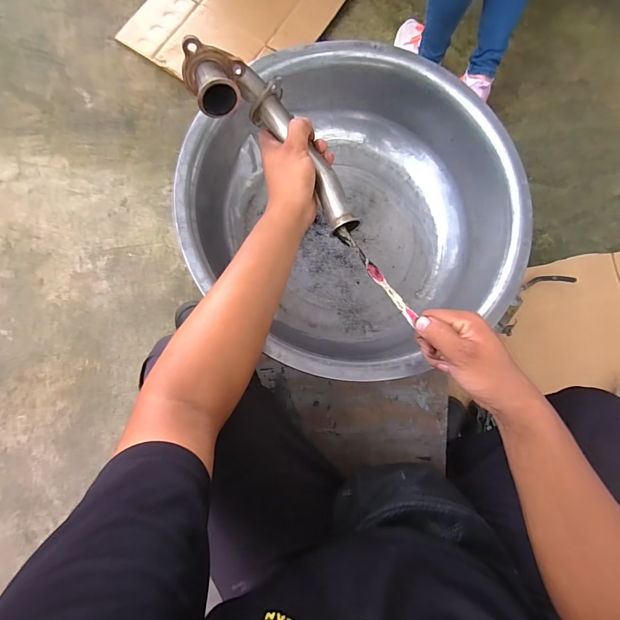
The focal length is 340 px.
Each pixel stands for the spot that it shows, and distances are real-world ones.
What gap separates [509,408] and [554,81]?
139.4 cm

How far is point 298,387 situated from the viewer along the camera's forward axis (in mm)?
587

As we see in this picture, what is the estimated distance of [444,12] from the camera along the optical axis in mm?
876

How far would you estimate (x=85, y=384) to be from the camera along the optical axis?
877 millimetres

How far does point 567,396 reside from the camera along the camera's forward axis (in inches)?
22.96

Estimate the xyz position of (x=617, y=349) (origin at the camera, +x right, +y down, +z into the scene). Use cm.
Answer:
(94.6, 12.1, 105.6)

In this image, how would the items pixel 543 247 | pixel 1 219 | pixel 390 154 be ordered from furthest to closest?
pixel 543 247 > pixel 1 219 > pixel 390 154

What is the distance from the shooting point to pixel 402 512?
15.37 inches

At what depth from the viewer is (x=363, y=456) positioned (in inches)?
22.81

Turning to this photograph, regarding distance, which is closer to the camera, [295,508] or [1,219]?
[295,508]

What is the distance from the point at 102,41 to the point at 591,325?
167.8cm

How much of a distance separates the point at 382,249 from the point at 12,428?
983 millimetres

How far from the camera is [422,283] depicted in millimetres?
628

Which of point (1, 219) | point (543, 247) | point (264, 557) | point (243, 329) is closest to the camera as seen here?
point (243, 329)

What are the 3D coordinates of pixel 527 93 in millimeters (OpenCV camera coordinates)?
(746, -741, 1177)

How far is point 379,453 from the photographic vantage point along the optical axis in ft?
1.91

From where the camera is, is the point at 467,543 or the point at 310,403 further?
the point at 310,403

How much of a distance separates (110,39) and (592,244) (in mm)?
1599

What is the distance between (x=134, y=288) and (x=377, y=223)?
67.0 cm

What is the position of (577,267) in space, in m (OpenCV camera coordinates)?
(0.858, -0.136, 1.103)

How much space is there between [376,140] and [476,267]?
29.8 centimetres

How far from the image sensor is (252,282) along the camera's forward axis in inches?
13.89

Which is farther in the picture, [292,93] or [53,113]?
[53,113]
